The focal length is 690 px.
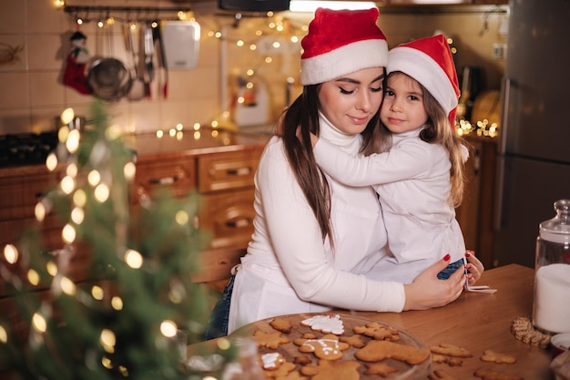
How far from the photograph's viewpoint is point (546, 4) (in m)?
3.18

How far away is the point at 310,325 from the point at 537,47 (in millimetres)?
2397

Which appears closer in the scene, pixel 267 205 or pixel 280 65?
pixel 267 205

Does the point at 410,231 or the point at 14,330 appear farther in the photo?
the point at 410,231

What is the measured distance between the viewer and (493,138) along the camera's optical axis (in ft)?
11.6

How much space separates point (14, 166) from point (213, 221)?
949 mm

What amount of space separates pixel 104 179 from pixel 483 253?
337cm

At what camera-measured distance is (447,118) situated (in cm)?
169

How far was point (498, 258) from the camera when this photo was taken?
354 centimetres

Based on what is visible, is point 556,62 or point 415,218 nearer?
point 415,218

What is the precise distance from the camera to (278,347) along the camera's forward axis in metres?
1.24

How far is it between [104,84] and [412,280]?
89.4 inches

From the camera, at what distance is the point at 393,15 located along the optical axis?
4.30 metres

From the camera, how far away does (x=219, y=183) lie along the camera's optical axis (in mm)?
3266

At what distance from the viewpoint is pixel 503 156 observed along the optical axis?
11.2 feet

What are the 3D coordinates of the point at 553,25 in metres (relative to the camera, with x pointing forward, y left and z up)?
(3.16, -1.23, 0.75)

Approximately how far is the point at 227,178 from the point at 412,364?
2200 millimetres

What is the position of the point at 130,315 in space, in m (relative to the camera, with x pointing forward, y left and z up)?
(0.56, 0.13, -0.10)

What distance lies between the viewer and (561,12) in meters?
3.12

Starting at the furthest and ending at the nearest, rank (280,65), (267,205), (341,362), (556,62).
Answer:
(280,65)
(556,62)
(267,205)
(341,362)

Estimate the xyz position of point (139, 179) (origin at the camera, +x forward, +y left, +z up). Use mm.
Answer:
(3043, 641, 48)

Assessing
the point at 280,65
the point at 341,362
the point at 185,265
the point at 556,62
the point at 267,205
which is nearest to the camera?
the point at 185,265

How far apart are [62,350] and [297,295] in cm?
102
